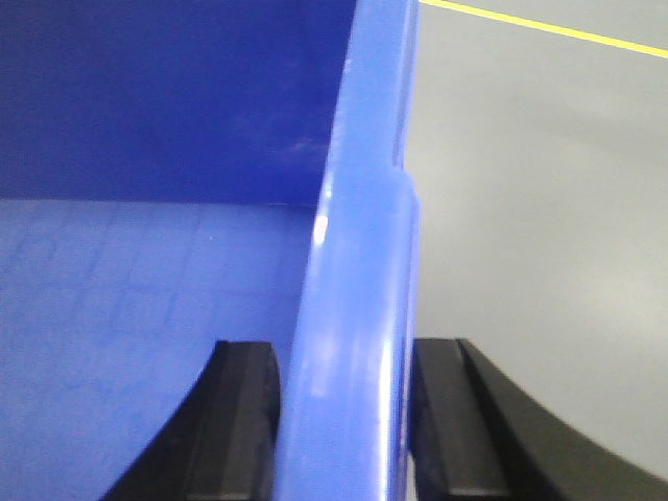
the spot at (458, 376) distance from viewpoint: 3.9 inches
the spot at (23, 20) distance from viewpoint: 9.6 inches
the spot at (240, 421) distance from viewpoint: 3.4 inches
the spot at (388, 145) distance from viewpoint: 4.2 inches
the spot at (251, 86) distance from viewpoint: 8.7 inches
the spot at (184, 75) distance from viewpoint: 8.6 inches
